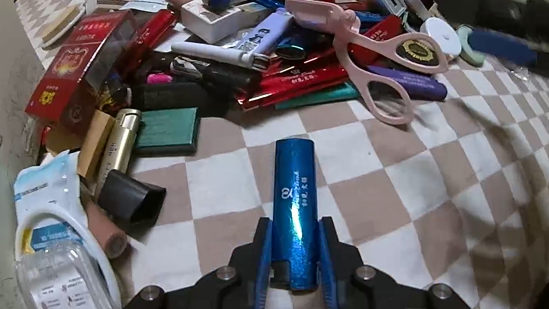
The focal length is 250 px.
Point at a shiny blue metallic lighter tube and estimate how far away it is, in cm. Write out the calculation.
Pixel: (294, 194)
Endpoints: (273, 213), (317, 214)
Apparent size = sqrt((317 - 273)**2 + (214 - 213)**2) = 44 px
Actual size ~ 2.2 cm
Depth = focal length * actual size / apparent size = 250 * 2.2 / 44 = 12.5 cm
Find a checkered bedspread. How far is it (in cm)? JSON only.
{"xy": [458, 198], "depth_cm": 14.3}
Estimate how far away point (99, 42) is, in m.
0.110
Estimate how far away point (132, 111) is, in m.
0.133
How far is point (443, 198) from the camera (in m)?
0.142
